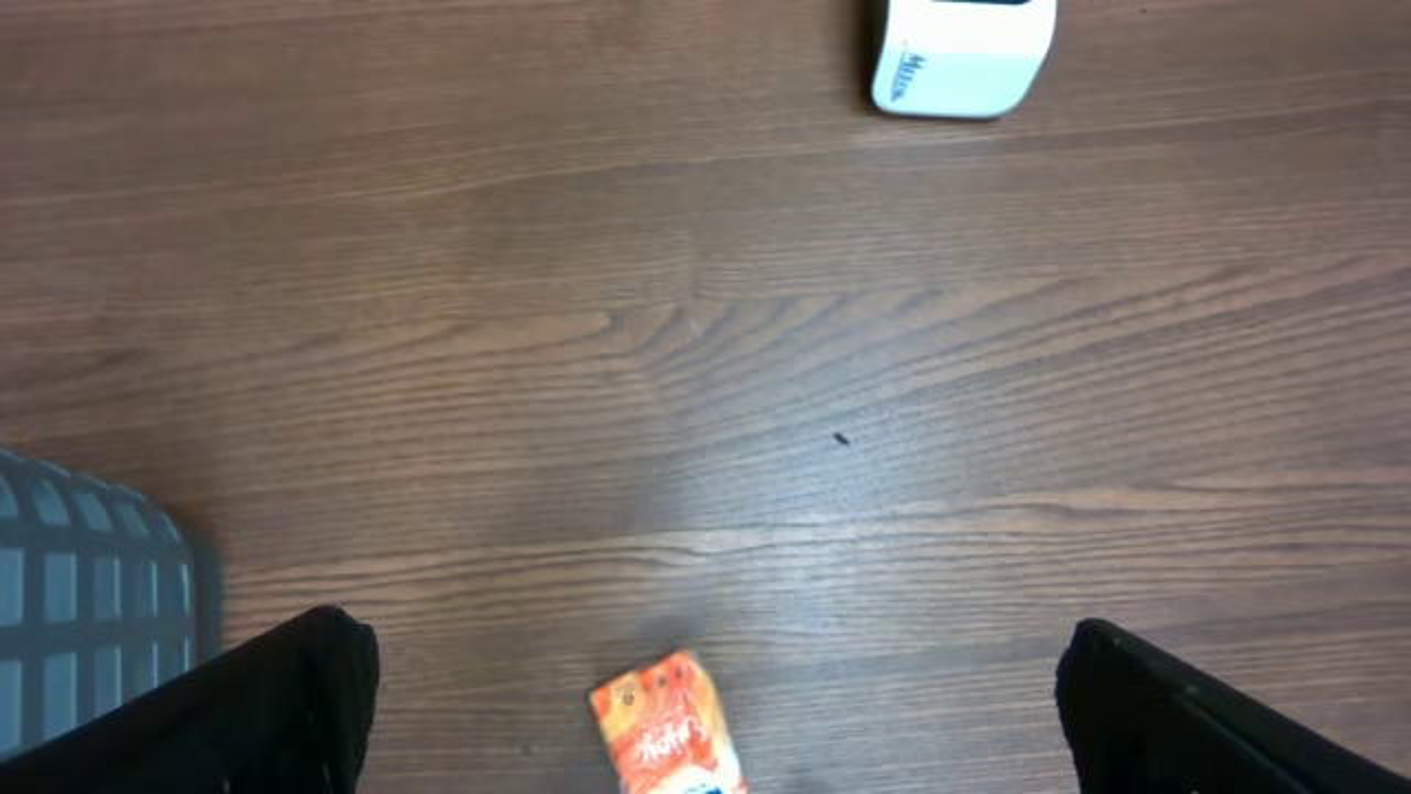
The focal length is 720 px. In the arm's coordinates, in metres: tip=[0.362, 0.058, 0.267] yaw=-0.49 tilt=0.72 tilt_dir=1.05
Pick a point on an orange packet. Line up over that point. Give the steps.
Orange packet: pixel (658, 713)
Spot straight below the gripper: (689, 607)
Offset right in the picture ≈ -0.014 m
Offset up in the picture ≈ -0.045 m
Picture right, in the arm's axes = (cos(yaw), sin(yaw)) = (cos(-0.49), sin(-0.49)) = (0.882, -0.471)
Picture up, in the arm's axes = (-sin(yaw), cos(yaw)) = (0.471, 0.882)
Move = offset right × picture right + offset up × picture up = -0.014 × (0.882, -0.471) + (-0.045) × (0.471, 0.882) = (-0.034, -0.033) m
New position = tip + move = (0.362, 0.058) + (-0.034, -0.033) = (0.328, 0.025) m
Distance to move = √((-0.034)² + (-0.033)²) = 0.047 m
Lined up to begin with (within 0.02 m)? 0.047 ≥ 0.02, so no
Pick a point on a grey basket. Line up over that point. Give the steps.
Grey basket: pixel (111, 576)
Spot straight below the gripper: (689, 607)
Offset right in the picture ≈ -0.214 m
Offset up in the picture ≈ 0.010 m
Picture right, in the arm's axes = (cos(yaw), sin(yaw)) = (cos(-0.49), sin(-0.49)) = (0.882, -0.471)
Picture up, in the arm's axes = (-sin(yaw), cos(yaw)) = (0.471, 0.882)
Move = offset right × picture right + offset up × picture up = -0.214 × (0.882, -0.471) + 0.010 × (0.471, 0.882) = (-0.184, 0.110) m
New position = tip + move = (0.362, 0.058) + (-0.184, 0.110) = (0.178, 0.168) m
Distance to move = √((-0.184)² + 0.110²) = 0.214 m
Lined up to begin with (within 0.02 m)? 0.214 ≥ 0.02, so no
